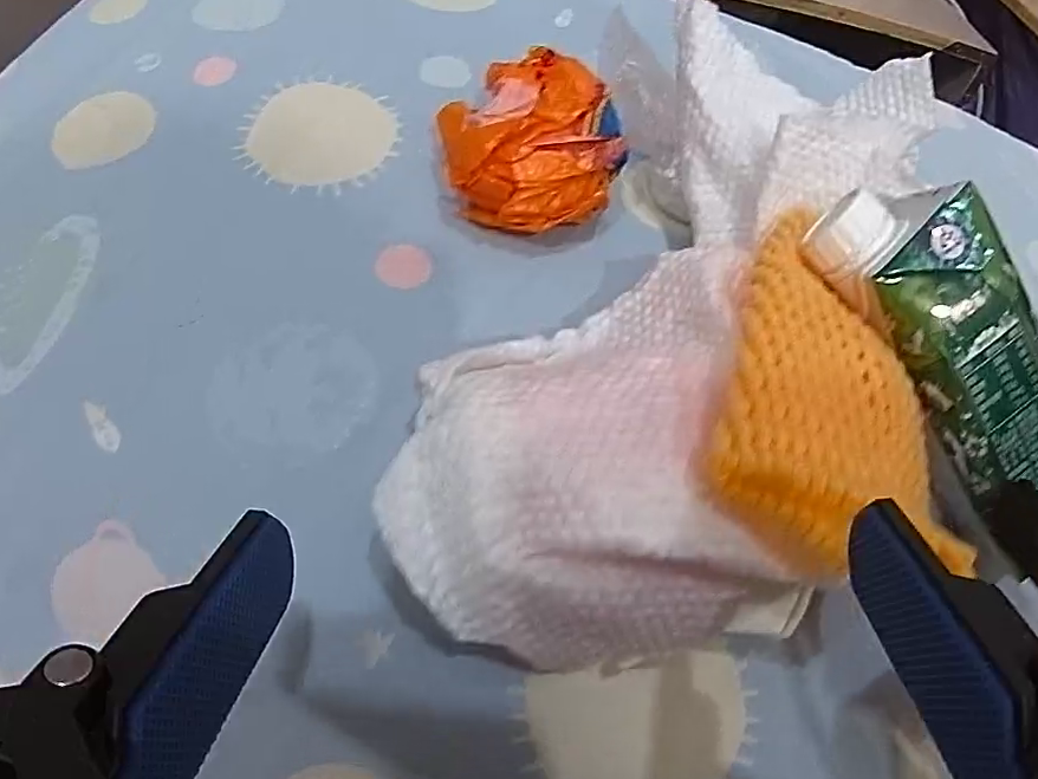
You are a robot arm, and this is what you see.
Moving the light blue planet-print cloth near (159,294) over to the orange wrapper requires a horizontal shift in the frame to the right.
The way the orange wrapper must go, vertically in the frame, to land at the light blue planet-print cloth near (159,294) is down.
